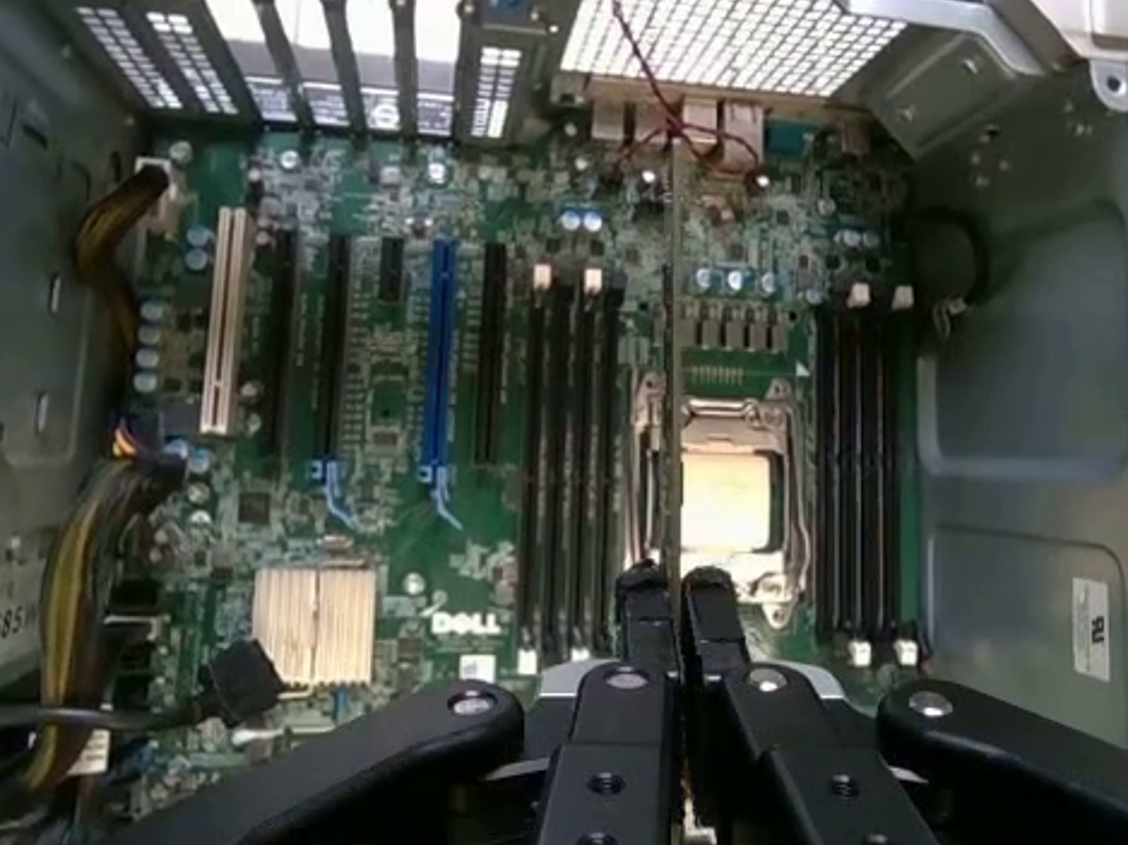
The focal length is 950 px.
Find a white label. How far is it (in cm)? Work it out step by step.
Pixel: (1090, 593)
Endpoints: (1091, 581), (1091, 675)
Size in the image = 675 - 581 = 94 px
True size ~ 3.0 cm
Distance from the camera = focal length * true size / size in the image = 950 * 3.0 / 94 = 30.3 cm
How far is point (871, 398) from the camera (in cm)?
41.0
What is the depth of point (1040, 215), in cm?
33.4
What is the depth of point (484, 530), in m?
0.376
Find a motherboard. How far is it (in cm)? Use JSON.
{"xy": [422, 357], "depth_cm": 38.1}
